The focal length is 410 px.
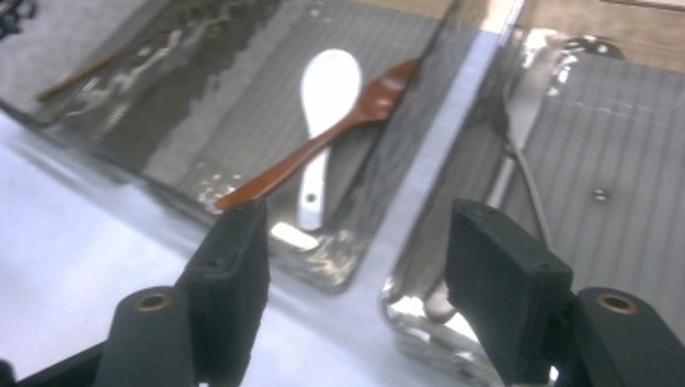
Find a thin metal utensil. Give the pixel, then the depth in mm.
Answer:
(533, 196), 246 mm

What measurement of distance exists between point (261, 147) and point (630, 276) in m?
0.237

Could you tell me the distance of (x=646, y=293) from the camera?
214 millimetres

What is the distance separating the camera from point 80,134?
25.3 cm

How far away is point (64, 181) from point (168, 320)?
1.057ft

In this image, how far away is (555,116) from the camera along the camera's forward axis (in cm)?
27.2

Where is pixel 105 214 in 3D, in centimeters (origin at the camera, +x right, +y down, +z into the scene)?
(-17.7, 1.6, 29.2)

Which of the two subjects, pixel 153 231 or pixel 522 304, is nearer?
pixel 522 304

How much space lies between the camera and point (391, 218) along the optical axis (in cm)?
25.5

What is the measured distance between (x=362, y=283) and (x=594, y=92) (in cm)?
20.0

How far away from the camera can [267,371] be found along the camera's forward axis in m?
0.222

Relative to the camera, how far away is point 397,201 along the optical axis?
0.852 ft

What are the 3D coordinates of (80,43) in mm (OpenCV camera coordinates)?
(-249, -143, 373)

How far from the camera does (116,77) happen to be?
0.259m

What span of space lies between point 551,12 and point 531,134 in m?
0.101

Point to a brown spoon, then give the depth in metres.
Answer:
(283, 168), 0.256 metres

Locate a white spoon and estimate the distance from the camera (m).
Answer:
(328, 90), 0.289 m

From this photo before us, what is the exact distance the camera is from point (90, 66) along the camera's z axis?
0.369 meters

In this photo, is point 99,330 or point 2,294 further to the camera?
point 2,294

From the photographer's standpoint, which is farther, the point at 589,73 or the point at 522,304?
the point at 589,73
